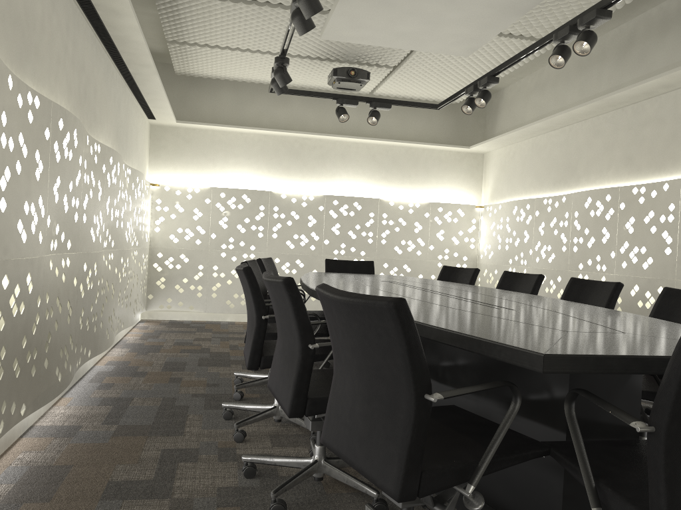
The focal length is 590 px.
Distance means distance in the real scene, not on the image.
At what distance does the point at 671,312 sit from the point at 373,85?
4067mm

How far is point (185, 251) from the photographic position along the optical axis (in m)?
6.03

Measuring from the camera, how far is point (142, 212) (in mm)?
5390

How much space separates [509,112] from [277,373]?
5035 millimetres

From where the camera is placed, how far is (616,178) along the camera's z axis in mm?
4489

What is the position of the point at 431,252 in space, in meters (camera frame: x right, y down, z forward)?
(1.01, -0.03, 6.58)

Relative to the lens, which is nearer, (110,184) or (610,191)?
(110,184)

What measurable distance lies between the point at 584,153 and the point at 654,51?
97 centimetres

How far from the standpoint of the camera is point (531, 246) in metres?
5.54

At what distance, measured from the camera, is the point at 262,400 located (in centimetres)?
321

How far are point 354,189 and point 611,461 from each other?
5.31 meters

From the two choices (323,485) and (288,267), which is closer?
(323,485)

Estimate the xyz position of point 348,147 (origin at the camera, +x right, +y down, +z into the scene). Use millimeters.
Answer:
(92, -1185, 6509)

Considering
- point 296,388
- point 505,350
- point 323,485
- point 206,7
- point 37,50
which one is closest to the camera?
point 505,350

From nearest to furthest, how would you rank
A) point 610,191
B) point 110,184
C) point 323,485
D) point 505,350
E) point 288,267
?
point 505,350 < point 323,485 < point 110,184 < point 610,191 < point 288,267

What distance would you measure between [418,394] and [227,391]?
2286mm

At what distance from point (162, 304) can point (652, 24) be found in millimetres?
4927

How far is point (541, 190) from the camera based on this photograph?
5.56 meters

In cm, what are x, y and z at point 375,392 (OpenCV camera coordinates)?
(8, 33, 139)

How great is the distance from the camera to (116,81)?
4.18m

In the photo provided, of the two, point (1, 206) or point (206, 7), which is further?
point (206, 7)

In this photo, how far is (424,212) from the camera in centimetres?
655

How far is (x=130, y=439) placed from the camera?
8.14ft
